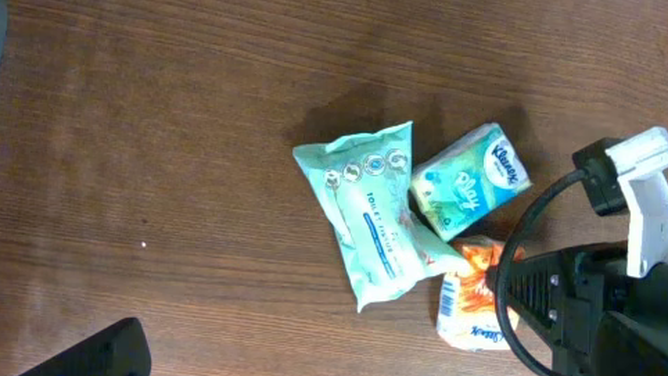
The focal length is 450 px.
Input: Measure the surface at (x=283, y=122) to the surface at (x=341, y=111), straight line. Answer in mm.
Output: 42 mm.
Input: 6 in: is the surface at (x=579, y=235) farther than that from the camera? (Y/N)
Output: Y.
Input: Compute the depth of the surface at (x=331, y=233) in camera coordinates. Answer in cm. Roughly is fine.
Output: 33 cm.
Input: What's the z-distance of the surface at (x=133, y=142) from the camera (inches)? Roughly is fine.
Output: 13 in.
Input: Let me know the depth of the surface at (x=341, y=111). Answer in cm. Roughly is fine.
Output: 32 cm.
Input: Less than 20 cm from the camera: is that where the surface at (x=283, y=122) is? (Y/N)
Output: N.
